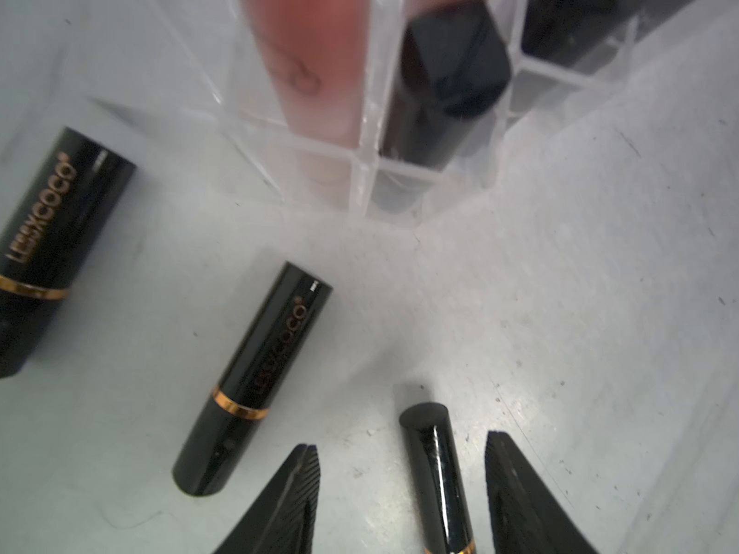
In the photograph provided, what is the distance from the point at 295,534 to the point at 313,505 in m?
0.014

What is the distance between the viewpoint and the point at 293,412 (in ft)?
0.406

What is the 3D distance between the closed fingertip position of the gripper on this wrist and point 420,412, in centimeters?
3.1

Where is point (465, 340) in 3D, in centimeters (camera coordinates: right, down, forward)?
(4.1, 2.5, 12.9)

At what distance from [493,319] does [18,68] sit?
192 millimetres

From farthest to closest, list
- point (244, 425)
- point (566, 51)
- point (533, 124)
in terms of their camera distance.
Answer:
point (533, 124) > point (244, 425) > point (566, 51)

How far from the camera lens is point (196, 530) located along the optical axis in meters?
0.121

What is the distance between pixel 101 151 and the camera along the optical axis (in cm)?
10.2

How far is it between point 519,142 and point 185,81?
5.19 inches

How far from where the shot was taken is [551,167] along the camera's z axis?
0.131m

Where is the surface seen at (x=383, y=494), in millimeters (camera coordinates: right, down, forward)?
(6, 84, 127)

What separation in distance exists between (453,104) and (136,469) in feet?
0.499

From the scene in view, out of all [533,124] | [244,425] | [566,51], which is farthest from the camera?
[533,124]

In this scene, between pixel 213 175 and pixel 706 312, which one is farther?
pixel 706 312

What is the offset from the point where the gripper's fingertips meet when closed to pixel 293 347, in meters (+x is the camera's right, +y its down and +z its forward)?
(-0.031, -0.027, 0.016)

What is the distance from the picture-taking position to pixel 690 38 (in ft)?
0.445

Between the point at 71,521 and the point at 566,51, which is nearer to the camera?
the point at 566,51

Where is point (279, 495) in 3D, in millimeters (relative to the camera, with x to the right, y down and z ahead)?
(-20, 46, 70)

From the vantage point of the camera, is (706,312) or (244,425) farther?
(706,312)

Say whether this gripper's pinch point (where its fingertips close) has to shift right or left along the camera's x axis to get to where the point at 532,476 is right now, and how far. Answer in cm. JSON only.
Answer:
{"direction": "right", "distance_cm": 3.5}

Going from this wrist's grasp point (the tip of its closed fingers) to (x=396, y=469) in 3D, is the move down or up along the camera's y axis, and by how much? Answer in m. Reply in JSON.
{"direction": "down", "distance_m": 0.024}

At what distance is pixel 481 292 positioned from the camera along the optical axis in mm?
129

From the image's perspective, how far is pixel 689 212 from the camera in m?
0.138

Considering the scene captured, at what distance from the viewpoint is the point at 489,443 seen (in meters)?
0.087

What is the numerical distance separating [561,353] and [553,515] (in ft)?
0.286

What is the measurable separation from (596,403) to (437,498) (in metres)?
0.084

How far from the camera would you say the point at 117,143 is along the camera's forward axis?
11.6cm
